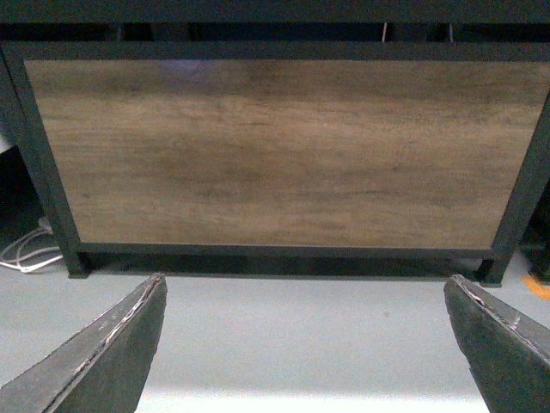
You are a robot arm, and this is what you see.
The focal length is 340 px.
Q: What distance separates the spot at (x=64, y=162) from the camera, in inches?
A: About 27.1 inches from the camera.
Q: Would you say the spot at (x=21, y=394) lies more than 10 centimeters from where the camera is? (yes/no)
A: No
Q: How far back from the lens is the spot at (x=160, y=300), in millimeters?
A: Estimated at 95 millimeters.
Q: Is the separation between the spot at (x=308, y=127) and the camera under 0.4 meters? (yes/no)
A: No
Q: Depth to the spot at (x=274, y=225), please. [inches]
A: Close to 29.8 inches.
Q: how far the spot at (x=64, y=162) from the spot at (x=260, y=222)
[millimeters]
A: It comes to 421 millimeters.
